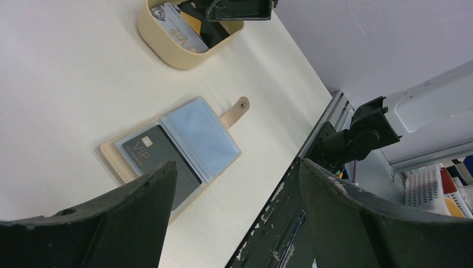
[INFO] the black credit card seen at 150,148 lateral offset from jaws: Left 9.5 cm.
[INFO] forward gap from the gripper tips along the approach axis to the black credit card seen at 150,148: 7.4 cm.
